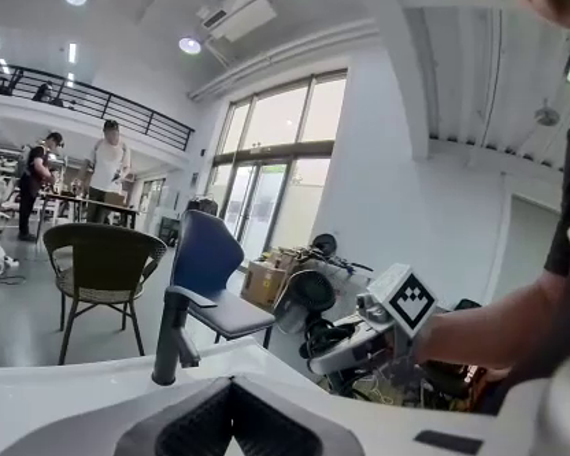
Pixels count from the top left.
<question>What distance is the black faucet from the camera at? Tell me briefly.</question>
<answer>0.8 feet or so.</answer>
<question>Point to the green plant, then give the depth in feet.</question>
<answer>I can't answer that: there isn't a green plant in the photo.</answer>
<question>Which sits closer to the camera, the spot at pixel (195, 111) or the spot at pixel (265, 284), in this frame? Tell me briefly.</question>
<answer>The spot at pixel (265, 284), it seems.</answer>
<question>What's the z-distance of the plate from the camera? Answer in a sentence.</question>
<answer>I can't answer that: there isn't a plate in the photo.</answer>
